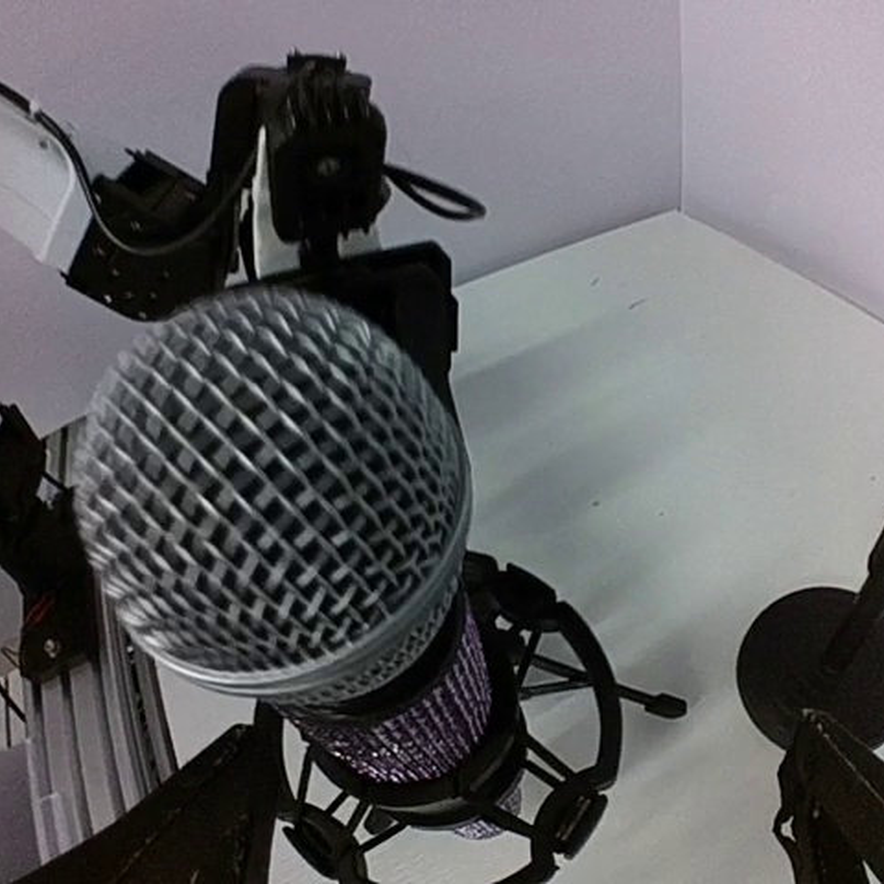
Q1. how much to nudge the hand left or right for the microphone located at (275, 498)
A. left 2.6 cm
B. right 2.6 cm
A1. A

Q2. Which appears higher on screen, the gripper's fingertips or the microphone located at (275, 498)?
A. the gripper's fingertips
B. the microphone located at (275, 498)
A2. B

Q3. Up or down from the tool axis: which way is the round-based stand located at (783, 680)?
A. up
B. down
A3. B

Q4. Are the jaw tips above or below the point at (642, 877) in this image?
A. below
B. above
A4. B

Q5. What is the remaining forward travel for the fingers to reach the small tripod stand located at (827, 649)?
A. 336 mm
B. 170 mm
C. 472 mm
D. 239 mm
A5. B

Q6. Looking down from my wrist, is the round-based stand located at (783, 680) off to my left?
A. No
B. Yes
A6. A

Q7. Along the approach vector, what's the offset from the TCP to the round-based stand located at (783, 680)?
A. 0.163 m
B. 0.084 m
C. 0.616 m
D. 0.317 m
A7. A

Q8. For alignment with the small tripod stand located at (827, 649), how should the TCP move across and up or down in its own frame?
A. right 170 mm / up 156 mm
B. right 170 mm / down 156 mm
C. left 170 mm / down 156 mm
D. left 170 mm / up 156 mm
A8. B

